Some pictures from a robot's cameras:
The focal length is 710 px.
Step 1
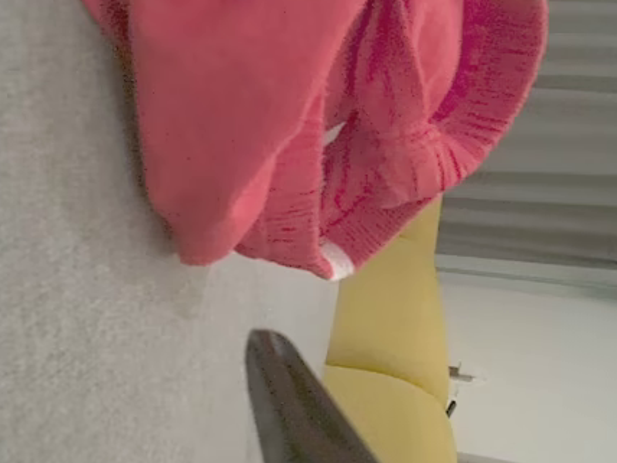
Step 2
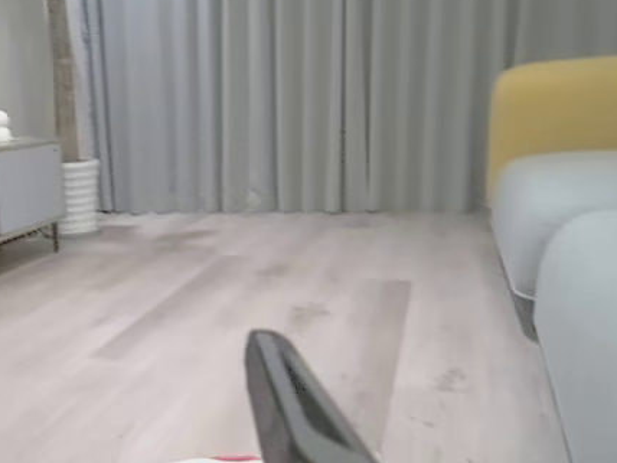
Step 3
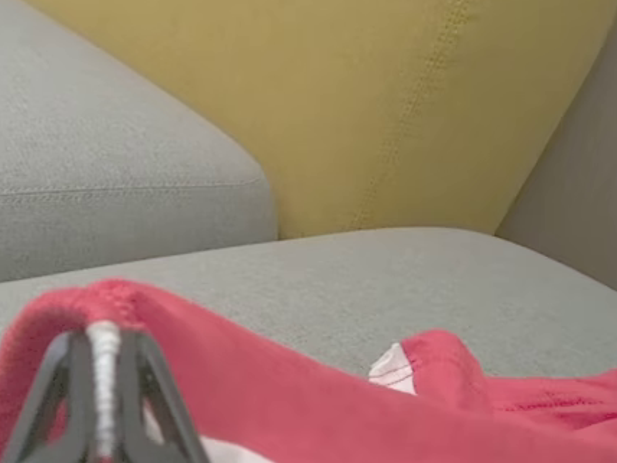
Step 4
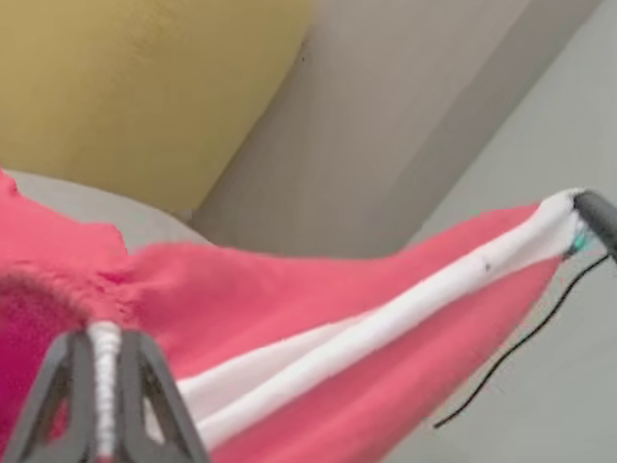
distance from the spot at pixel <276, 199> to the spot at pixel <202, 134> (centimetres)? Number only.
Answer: 16.3
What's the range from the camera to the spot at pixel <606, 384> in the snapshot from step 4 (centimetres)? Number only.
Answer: 106.3
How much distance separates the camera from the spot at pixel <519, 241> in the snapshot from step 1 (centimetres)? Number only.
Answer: 390.6
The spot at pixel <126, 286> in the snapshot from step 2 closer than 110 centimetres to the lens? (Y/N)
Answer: N.
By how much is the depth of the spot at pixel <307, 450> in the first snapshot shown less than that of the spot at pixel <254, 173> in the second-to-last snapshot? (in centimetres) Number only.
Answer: 65.2
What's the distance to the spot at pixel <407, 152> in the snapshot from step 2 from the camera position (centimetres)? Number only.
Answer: 373.5
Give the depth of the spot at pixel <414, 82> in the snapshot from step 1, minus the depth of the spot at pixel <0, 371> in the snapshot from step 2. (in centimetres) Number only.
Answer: -141.0
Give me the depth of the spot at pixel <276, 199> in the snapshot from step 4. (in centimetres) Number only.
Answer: 98.1
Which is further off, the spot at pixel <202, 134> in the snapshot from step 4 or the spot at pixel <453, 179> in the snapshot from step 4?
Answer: spot at pixel <453, 179> in the snapshot from step 4
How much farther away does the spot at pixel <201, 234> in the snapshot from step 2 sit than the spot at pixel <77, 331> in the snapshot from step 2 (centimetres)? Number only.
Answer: 136.0
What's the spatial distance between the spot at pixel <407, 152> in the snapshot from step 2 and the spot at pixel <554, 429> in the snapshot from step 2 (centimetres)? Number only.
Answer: 243.9
